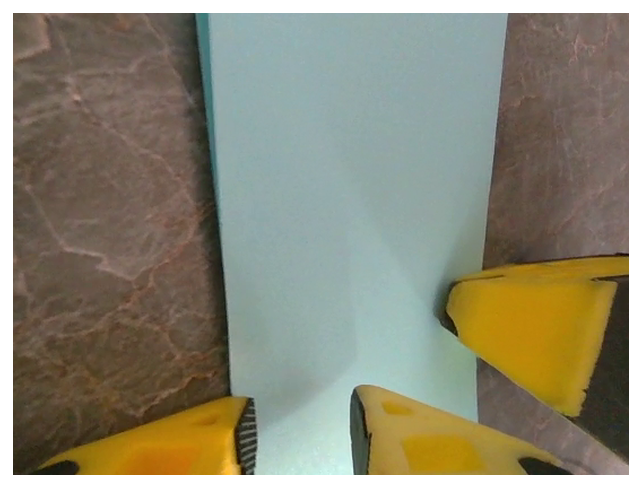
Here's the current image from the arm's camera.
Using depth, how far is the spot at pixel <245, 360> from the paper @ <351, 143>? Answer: 54mm.
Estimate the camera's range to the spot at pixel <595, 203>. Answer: 213mm.
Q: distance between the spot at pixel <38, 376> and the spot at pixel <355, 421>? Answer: 57mm.
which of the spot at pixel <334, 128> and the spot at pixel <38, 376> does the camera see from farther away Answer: The spot at pixel <334, 128>.
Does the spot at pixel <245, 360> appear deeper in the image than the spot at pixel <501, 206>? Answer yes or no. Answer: No.
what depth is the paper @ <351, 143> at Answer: 104mm.
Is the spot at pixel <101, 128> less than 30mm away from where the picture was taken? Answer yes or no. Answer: No.
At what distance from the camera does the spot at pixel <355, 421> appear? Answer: 88mm.
